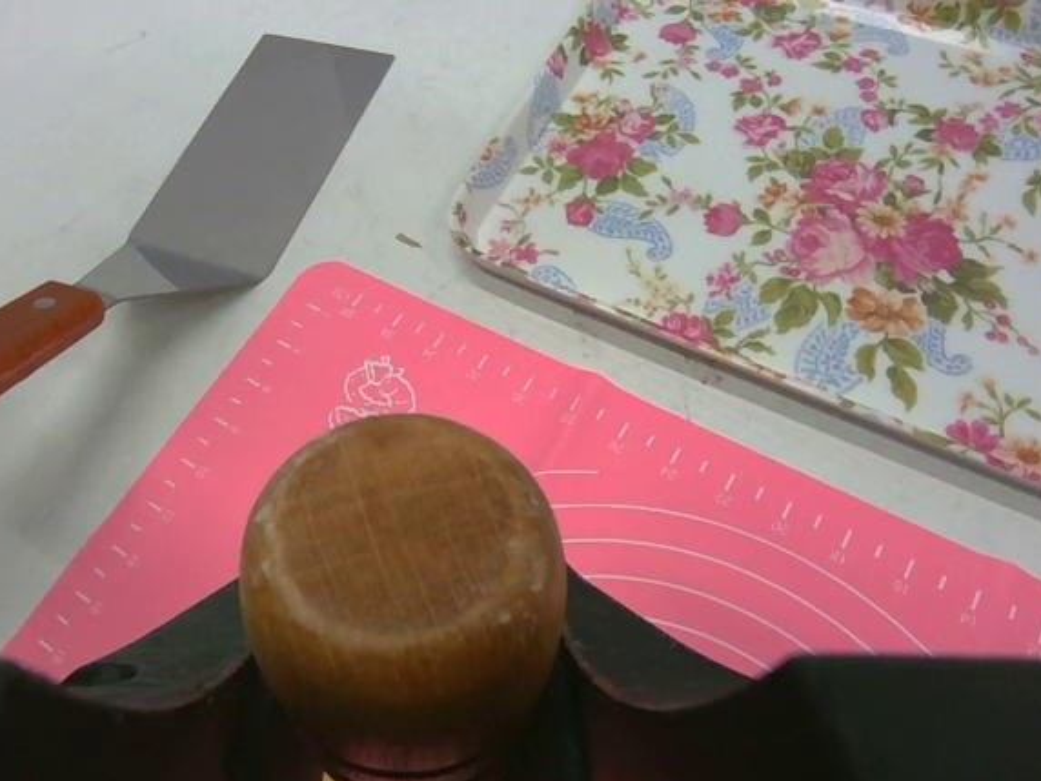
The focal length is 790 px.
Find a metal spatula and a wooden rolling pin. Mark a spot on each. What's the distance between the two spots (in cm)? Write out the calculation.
Metal spatula: pixel (213, 228), depth ≈ 33.6 cm
Wooden rolling pin: pixel (401, 574), depth ≈ 7.7 cm
Difference across the image ≈ 13.5 cm
Depth difference = 33.6 − 7.7 = 25.9 cm
Total distance = √(difference across the image² + depth difference²) = √(13.5² + 25.9²) = 29.2 cm
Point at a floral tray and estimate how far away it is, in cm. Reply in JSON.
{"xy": [869, 192], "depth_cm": 29.7}
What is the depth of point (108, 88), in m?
0.39
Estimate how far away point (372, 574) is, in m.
0.08
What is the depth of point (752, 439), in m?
0.26
